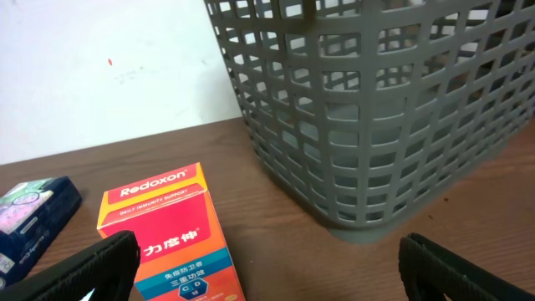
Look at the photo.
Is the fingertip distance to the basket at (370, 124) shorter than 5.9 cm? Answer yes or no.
no
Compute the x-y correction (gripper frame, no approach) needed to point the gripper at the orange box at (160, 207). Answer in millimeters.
left: 67, down: 33
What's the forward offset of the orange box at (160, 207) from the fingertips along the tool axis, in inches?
2.5
